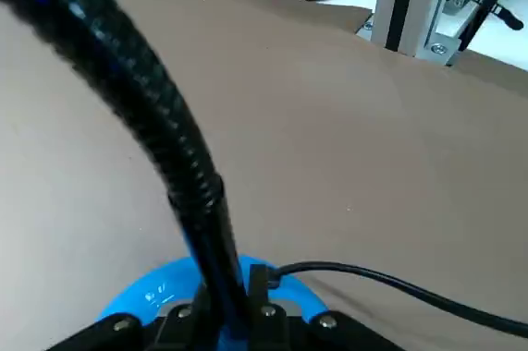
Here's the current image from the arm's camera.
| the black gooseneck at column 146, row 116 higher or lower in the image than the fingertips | Higher. |
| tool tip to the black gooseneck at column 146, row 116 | 4.7 inches. |
